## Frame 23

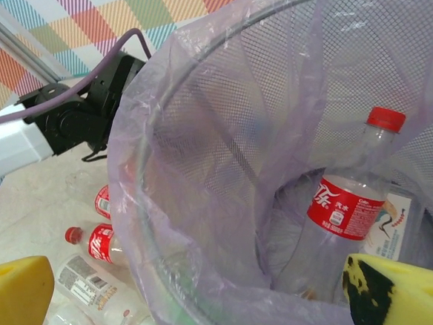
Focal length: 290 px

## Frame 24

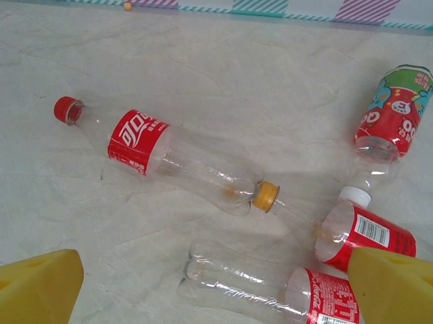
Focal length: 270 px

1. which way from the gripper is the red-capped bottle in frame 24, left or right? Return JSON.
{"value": "left"}
